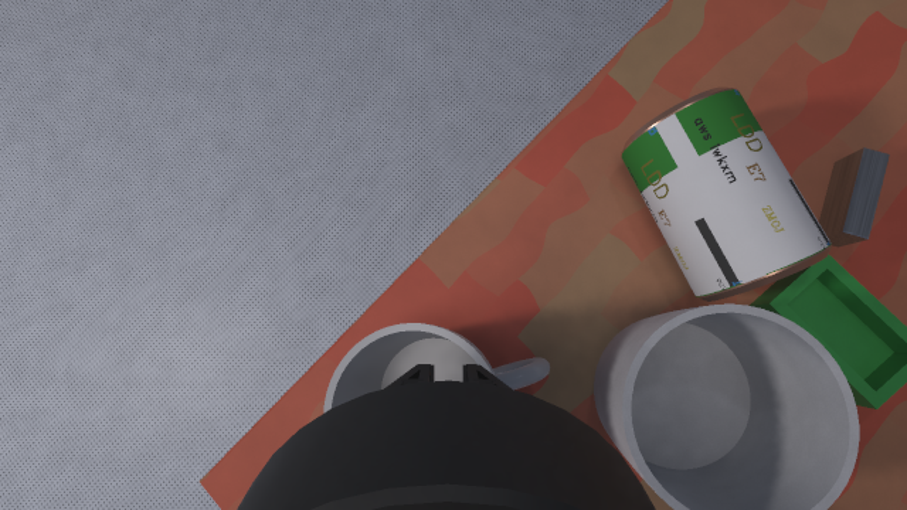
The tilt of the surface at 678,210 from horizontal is 62 degrees.
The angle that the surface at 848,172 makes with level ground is 90 degrees.
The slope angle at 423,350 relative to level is 0 degrees.
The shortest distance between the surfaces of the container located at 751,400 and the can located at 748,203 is 7 millimetres.
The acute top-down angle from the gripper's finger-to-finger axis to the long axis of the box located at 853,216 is 71 degrees.
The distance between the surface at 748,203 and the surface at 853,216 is 94 millimetres.
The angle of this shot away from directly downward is 11 degrees.
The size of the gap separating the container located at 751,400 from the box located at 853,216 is 87 millimetres.
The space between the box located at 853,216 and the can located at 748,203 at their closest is 24 millimetres.
